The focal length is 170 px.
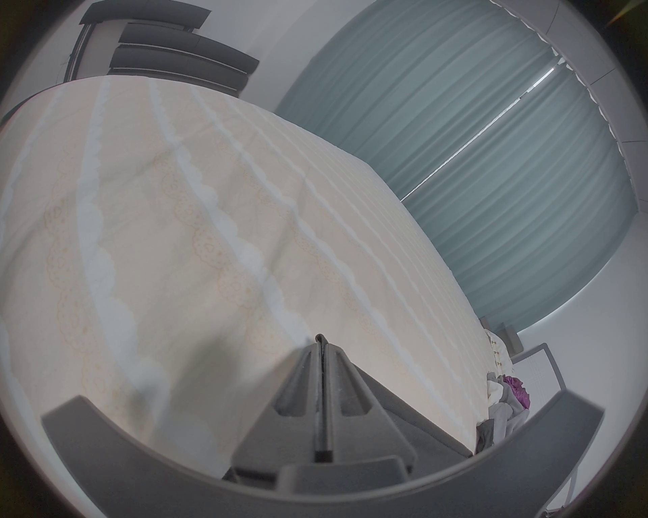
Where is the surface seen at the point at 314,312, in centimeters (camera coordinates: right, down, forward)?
(-0.6, 3.7, 11.9)

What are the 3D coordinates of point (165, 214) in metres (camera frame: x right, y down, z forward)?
(-0.095, -0.027, 0.081)

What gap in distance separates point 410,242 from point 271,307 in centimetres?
47.5

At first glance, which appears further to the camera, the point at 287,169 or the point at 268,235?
the point at 287,169

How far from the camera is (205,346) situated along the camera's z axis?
0.064m

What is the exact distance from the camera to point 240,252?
105mm

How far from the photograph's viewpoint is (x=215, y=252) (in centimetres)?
9.3

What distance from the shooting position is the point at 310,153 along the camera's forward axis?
0.340 metres

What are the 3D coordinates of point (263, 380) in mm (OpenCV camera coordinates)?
(-30, 60, 73)

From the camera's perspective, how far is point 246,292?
0.093 metres

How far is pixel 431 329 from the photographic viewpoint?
0.795ft

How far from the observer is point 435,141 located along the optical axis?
3.291 ft

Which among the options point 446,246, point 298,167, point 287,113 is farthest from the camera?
point 287,113

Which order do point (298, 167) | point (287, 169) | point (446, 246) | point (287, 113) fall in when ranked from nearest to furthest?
point (287, 169), point (298, 167), point (446, 246), point (287, 113)

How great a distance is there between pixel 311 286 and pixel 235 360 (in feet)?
0.244

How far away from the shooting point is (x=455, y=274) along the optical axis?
1.204m

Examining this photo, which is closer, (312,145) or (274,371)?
(274,371)

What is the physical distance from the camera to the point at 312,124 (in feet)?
4.717

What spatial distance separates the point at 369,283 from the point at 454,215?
1.349 metres

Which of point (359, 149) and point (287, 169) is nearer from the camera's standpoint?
point (287, 169)

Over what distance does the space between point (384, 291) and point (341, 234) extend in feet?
0.282

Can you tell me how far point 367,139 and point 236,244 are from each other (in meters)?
1.553

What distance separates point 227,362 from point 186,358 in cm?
1.9
